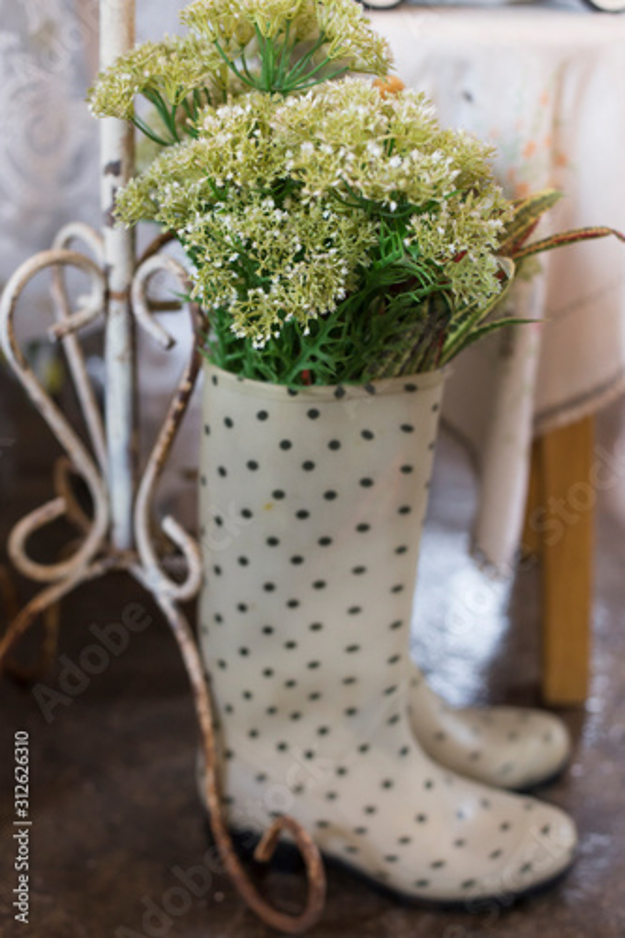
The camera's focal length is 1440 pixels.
the polka dot rain boot at (x=340, y=640) or the wooden table leg at (x=565, y=556) nearer camera: The polka dot rain boot
the boot sole at (x=468, y=907) depth value: 112.8cm
the second rubber boot at (x=488, y=738) z-depth: 122.5cm
depth to the surface at (x=38, y=149): 128.6cm
distance camera to the surface at (x=147, y=83): 92.1cm
viewer distance to the surface at (x=453, y=151): 88.1cm
the surface at (x=363, y=109) camera distance: 85.6cm
